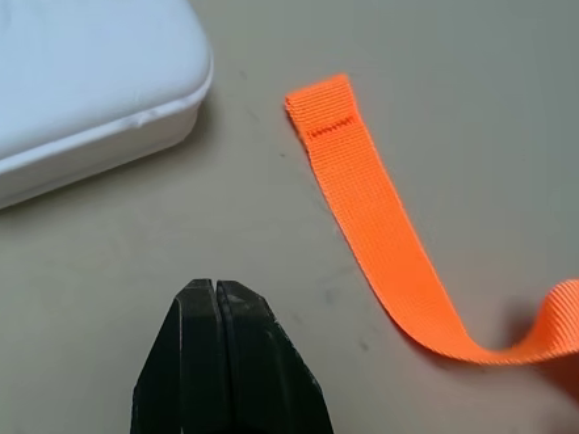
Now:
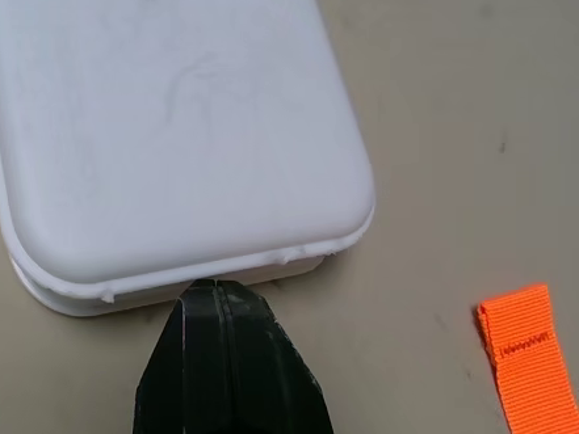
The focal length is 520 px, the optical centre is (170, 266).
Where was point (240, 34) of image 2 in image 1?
out of view
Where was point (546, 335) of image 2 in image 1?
[352, 118]
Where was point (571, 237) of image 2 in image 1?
[370, 32]
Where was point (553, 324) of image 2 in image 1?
[356, 108]
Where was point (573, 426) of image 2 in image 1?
[384, 194]
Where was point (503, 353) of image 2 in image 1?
[312, 136]
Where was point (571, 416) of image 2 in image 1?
[384, 186]
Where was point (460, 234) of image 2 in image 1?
[260, 38]
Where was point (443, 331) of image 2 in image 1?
[249, 121]
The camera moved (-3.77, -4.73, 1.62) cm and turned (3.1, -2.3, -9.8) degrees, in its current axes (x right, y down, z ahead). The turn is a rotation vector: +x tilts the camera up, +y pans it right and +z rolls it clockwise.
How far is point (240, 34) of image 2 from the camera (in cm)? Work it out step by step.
Match in image 1: out of view, so can't triangulate
Estimated depth: about 11.4 cm
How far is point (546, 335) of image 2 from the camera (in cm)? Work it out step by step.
Match in image 1: (352, 118)
Lens distortion: too large to triangulate
Estimated depth: about 14.9 cm
